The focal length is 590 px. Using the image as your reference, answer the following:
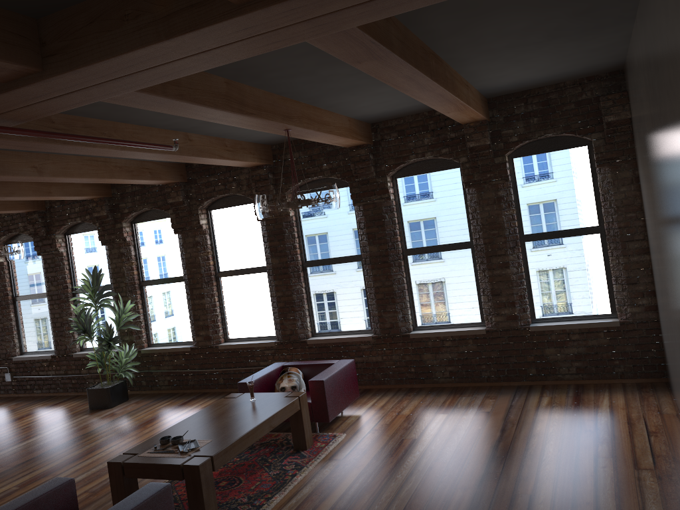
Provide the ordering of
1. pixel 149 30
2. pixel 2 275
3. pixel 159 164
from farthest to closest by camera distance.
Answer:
pixel 2 275, pixel 159 164, pixel 149 30

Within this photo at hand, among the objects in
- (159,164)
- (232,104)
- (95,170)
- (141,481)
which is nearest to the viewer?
(232,104)

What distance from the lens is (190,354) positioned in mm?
8828

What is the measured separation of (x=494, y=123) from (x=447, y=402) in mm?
3260

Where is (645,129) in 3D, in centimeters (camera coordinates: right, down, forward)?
(257, -83, 495)

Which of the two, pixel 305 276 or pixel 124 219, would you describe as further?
pixel 124 219

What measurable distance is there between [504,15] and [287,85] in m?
1.89

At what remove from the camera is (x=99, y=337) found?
28.1 feet

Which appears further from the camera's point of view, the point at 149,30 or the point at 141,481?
the point at 141,481

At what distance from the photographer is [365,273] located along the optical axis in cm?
772

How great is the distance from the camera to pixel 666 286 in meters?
5.05

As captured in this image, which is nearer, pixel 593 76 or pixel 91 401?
pixel 593 76

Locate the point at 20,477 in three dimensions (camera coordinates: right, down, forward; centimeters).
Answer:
(-336, 263, 618)

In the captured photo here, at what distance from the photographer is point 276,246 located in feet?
26.7

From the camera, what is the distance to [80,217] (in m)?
9.51

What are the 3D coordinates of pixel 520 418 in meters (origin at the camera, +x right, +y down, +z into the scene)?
(1.80, 1.90, 5.86)

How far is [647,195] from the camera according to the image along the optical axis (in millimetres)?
5655

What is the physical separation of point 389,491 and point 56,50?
389cm

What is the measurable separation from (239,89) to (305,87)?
69 cm

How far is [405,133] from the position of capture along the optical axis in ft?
23.9

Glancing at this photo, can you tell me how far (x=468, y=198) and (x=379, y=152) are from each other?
4.12 ft

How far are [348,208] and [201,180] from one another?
89.2 inches

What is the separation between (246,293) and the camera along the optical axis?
8.58m
